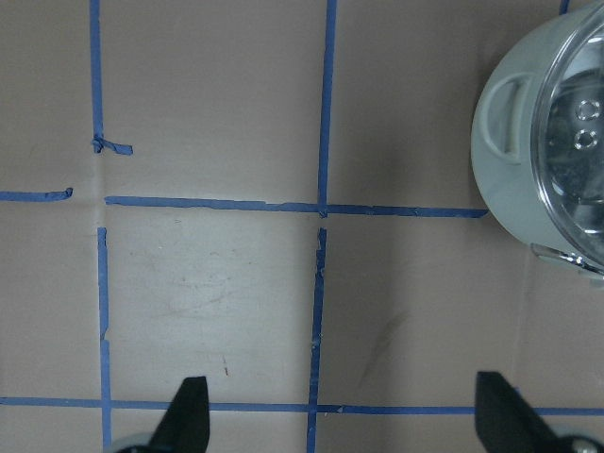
the surface at [362, 420] distance from viewpoint: 52.2 centimetres
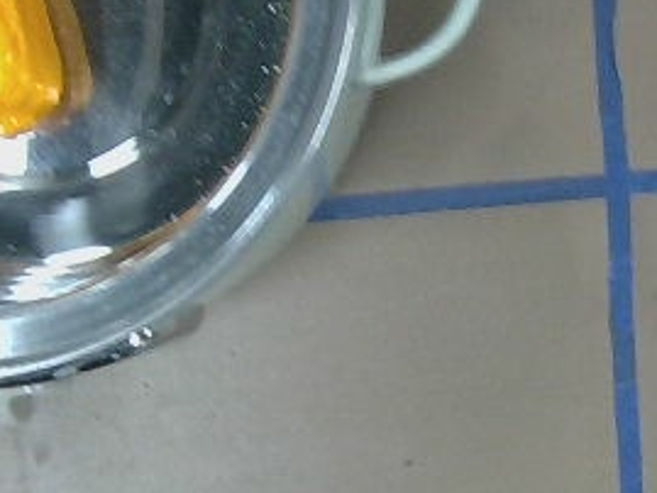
the surface at [355, 345] distance from viewpoint: 46.0 centimetres
